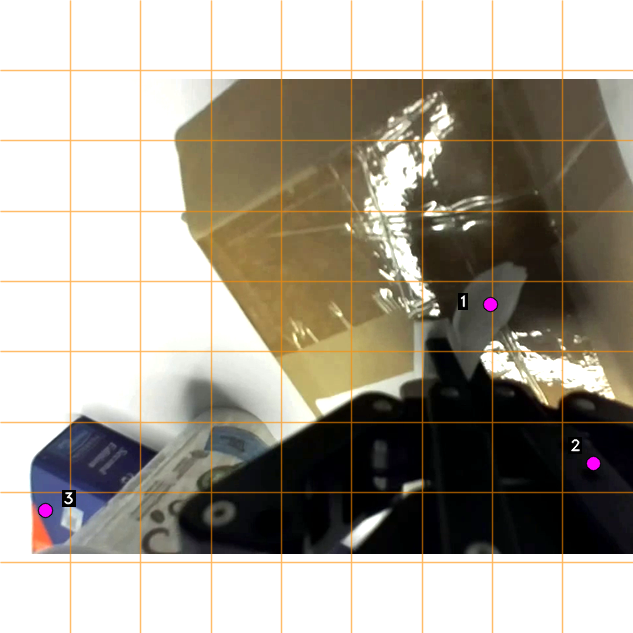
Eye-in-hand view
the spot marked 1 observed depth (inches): 6
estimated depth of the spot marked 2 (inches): 3
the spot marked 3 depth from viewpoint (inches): 13
